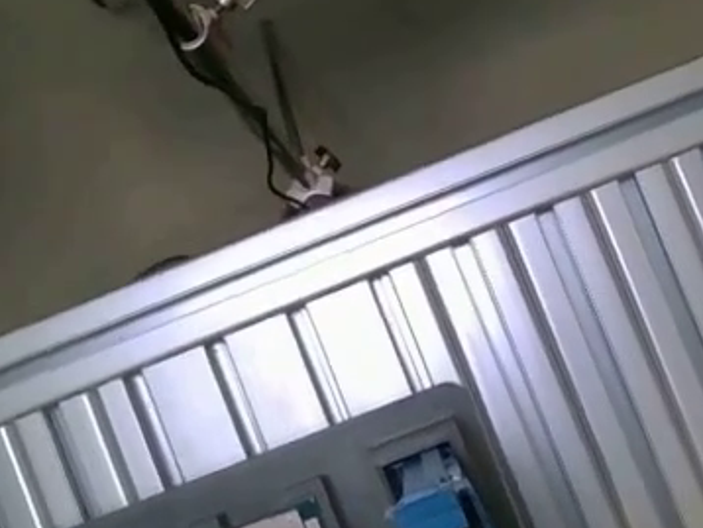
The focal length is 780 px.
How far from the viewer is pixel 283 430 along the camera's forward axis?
13.35 inches

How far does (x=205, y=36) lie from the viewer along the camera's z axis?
1.473 ft

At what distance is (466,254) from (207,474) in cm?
15.0

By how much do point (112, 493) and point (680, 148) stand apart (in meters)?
0.296

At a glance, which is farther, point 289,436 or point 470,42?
point 470,42

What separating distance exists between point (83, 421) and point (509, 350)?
191mm

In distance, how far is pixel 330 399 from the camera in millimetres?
339

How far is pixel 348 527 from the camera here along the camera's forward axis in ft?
1.052

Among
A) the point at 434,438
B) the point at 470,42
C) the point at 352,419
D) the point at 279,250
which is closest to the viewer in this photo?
the point at 434,438

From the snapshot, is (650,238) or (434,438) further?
(650,238)

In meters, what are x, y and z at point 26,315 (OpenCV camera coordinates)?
(-0.496, 0.081, 1.228)

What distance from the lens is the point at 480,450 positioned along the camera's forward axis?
0.326 meters

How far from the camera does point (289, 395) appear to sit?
341mm

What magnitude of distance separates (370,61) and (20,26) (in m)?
0.562

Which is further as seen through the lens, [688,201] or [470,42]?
[470,42]

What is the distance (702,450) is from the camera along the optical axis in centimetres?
32.0

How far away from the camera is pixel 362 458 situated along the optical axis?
12.87 inches

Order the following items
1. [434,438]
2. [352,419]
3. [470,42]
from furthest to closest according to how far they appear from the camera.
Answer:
[470,42]
[352,419]
[434,438]

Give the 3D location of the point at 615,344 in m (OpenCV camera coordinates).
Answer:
(0.116, 0.035, 0.331)

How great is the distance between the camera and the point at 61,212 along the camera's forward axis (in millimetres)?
1249

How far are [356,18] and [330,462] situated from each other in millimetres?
1032

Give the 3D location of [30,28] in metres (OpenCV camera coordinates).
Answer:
(-0.506, -0.371, 1.306)

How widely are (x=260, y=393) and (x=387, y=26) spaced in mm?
999
